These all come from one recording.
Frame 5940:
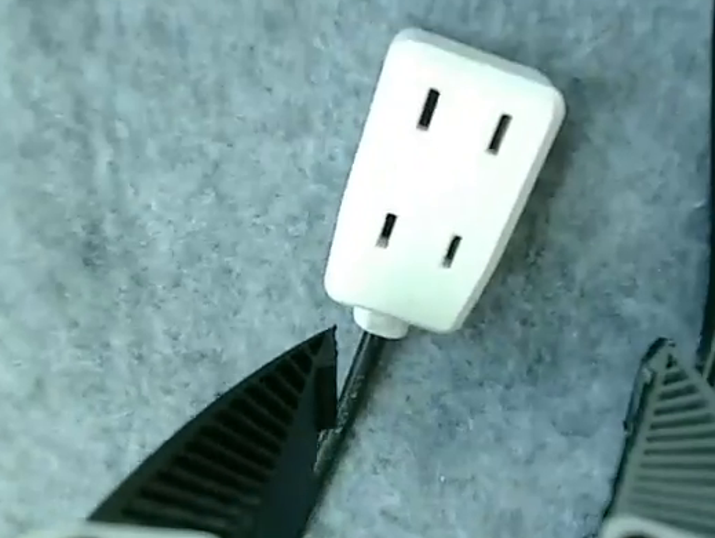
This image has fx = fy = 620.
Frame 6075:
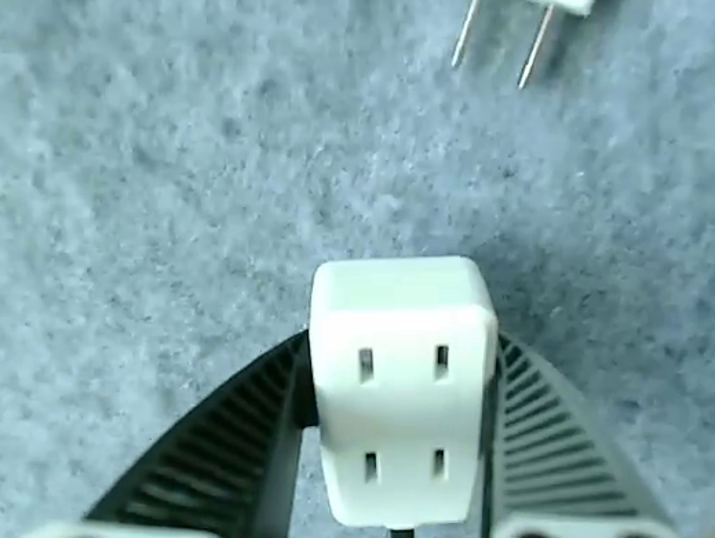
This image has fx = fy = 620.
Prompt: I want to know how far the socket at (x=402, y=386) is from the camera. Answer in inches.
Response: 4.4 in

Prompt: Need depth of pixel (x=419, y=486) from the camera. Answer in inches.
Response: 4.9 in

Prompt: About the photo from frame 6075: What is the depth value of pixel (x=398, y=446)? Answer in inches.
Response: 4.7 in

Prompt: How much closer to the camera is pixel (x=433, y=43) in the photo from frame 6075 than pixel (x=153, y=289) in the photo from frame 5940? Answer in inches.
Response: 0.9 in

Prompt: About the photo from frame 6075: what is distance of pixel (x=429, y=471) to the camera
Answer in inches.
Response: 4.8 in

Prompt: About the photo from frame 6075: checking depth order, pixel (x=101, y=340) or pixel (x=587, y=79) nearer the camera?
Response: pixel (x=587, y=79)

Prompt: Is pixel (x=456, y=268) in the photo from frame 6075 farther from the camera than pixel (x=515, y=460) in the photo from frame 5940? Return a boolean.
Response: false

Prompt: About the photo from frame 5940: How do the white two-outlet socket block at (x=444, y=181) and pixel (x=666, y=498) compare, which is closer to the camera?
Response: pixel (x=666, y=498)

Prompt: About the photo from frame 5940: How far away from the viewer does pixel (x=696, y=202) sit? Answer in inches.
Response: 4.8 in

